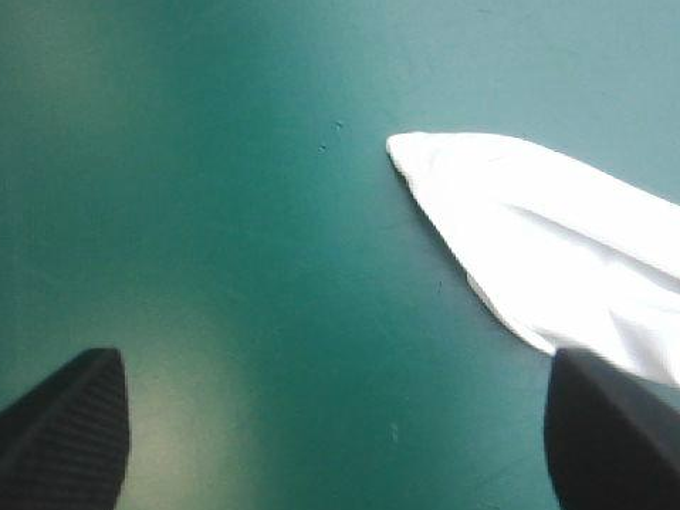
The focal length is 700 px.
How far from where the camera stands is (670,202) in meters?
0.32

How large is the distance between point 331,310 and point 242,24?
149mm

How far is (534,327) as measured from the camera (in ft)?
1.03

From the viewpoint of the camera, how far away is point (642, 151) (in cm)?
31.9

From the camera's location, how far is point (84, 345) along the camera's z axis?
34.4 centimetres

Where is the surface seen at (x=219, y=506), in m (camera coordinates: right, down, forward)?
(-0.055, 0.115, 0.331)

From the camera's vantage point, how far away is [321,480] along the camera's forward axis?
327 mm

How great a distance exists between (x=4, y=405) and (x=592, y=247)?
0.29 metres

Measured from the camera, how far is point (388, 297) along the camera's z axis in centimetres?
32.9

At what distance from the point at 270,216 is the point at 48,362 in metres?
0.13

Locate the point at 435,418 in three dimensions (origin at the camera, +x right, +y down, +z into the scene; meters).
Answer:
(0.043, 0.073, 0.323)

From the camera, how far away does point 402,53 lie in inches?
13.20

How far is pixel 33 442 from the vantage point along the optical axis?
0.09m

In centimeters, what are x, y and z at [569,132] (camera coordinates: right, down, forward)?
(10.6, -5.7, 32.3)

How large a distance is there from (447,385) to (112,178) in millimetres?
191

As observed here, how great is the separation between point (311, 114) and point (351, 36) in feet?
0.14

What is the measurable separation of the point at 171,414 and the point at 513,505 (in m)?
0.16

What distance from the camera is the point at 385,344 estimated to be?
0.33 m
